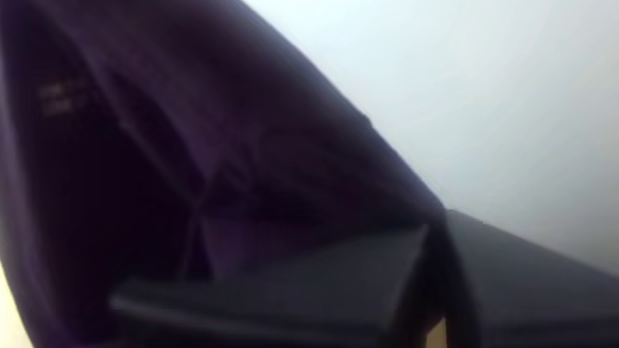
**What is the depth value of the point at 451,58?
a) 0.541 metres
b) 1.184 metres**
a) 0.541 metres

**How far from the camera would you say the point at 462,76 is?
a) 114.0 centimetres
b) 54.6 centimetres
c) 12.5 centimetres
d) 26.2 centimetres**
b) 54.6 centimetres

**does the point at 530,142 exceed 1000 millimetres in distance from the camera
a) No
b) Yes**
a) No

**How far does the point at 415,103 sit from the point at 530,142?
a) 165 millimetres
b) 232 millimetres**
a) 165 millimetres

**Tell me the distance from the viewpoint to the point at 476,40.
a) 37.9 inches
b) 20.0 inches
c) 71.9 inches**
b) 20.0 inches

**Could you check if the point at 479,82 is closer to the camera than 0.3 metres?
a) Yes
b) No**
b) No

